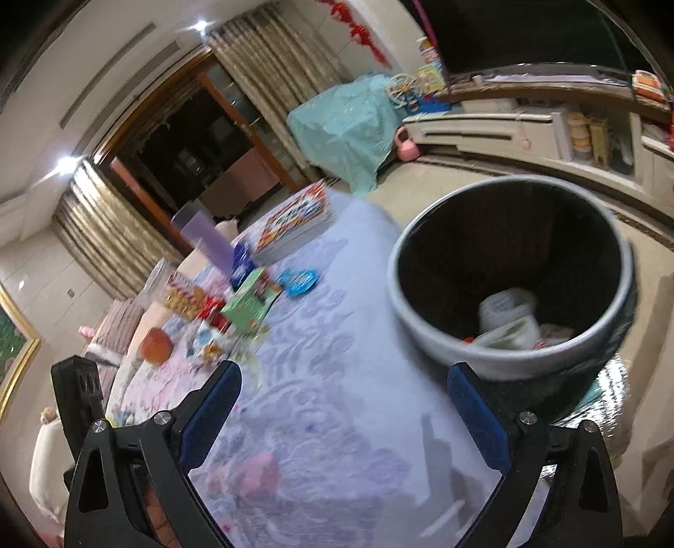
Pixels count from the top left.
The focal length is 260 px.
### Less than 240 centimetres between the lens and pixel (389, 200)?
yes

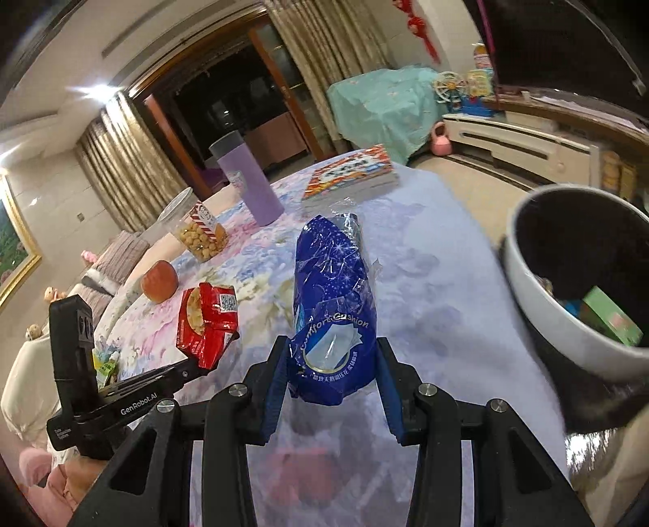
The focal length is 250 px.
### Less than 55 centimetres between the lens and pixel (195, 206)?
yes

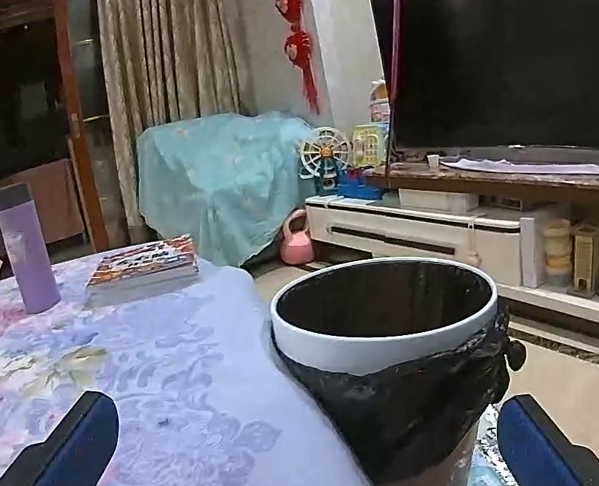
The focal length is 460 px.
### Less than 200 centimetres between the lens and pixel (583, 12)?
yes

